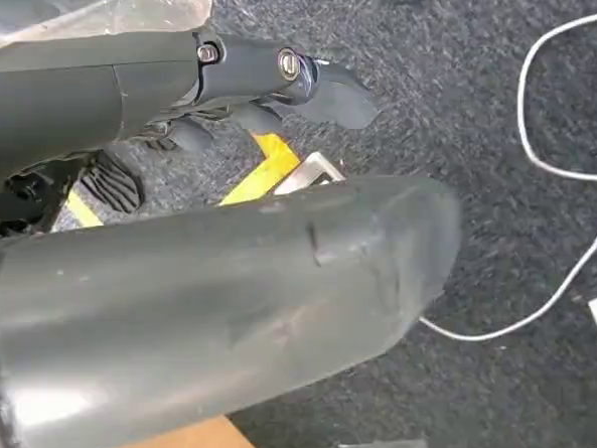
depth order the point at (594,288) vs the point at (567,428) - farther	The point at (567,428)
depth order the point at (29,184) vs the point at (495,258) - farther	The point at (495,258)
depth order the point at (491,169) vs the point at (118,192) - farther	The point at (118,192)
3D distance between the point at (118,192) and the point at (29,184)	17.2 in
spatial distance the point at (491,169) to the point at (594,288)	10.2 in
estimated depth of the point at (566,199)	27.9 in
